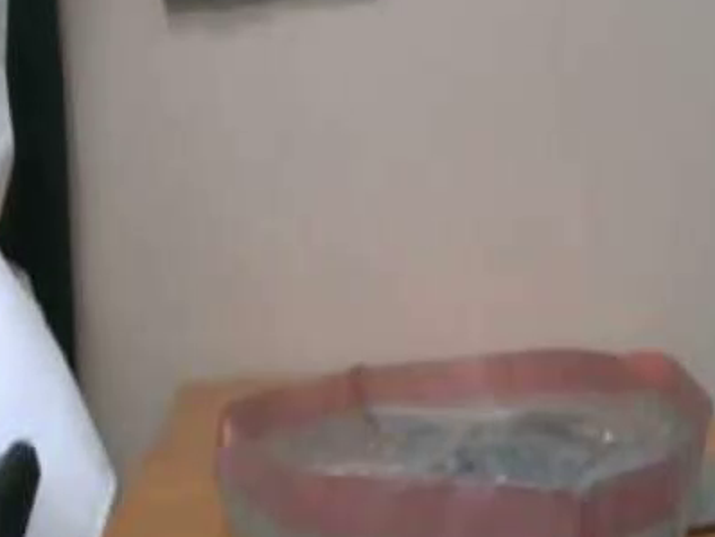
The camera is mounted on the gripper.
Give the range difference of the spot at pixel column 415, row 352 relative to the spot at pixel column 51, row 433.
61.3 centimeters

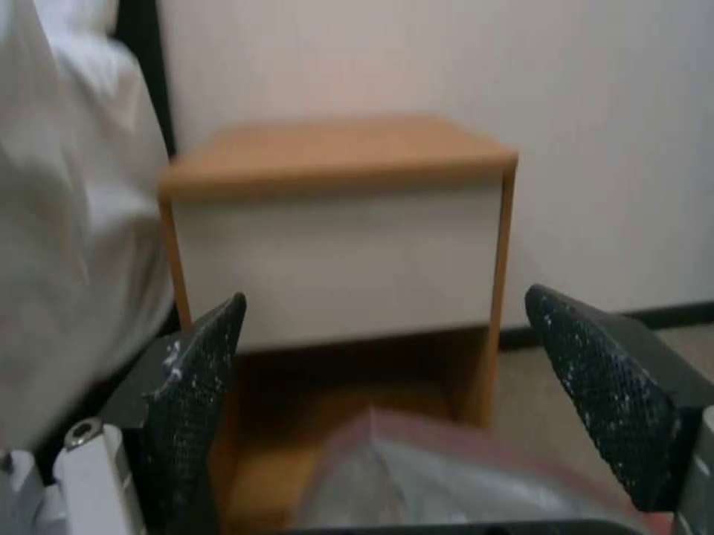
Give the range difference of the spot at pixel column 697, row 224 relative to the spot at pixel column 351, row 172.
50.2 centimeters

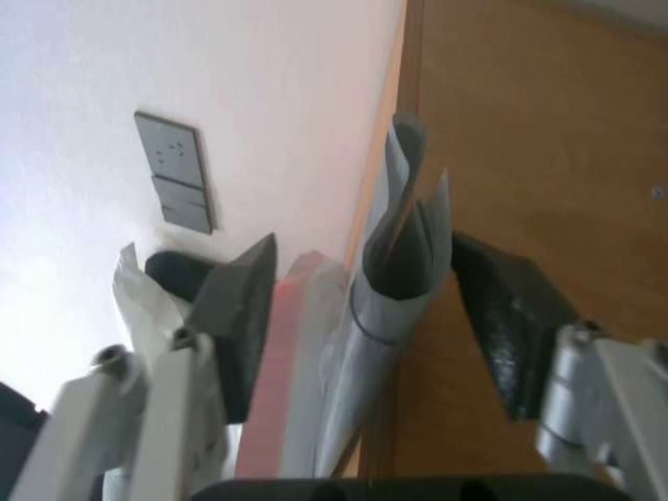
Give the range difference of the spot at pixel column 156, row 104 relative to the spot at pixel column 297, row 37.
8.3 centimeters

